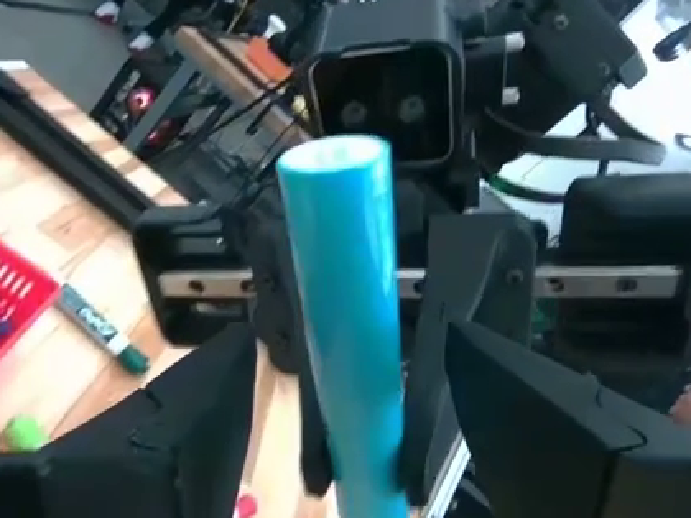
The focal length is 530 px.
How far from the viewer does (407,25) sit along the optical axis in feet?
0.545

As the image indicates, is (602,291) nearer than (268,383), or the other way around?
(602,291)

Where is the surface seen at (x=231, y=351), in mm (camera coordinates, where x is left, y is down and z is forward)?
(19, 15, 87)

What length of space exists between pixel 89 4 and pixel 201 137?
212.2 cm

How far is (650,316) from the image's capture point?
0.593 ft

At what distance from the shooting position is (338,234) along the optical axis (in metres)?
0.094

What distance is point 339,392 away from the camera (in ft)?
0.366

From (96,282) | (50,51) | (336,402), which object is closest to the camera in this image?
(336,402)

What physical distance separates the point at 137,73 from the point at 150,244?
8.204 ft

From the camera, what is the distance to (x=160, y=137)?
7.710 ft

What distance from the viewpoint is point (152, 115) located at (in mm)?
1942

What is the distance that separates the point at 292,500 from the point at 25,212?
0.385m

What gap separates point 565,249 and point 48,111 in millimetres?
700

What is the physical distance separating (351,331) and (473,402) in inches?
0.99

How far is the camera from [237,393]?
3.34 inches

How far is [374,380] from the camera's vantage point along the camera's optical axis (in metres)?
0.110

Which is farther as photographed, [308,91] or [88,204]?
[88,204]

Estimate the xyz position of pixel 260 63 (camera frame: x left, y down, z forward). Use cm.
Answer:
(33.5, -77.1, 207.2)

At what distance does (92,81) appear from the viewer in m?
3.060

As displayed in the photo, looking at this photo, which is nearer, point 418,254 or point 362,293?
point 362,293

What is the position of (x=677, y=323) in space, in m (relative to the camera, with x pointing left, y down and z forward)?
(-0.105, 0.020, 0.176)

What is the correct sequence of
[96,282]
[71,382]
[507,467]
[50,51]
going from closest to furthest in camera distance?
[507,467] → [71,382] → [96,282] → [50,51]
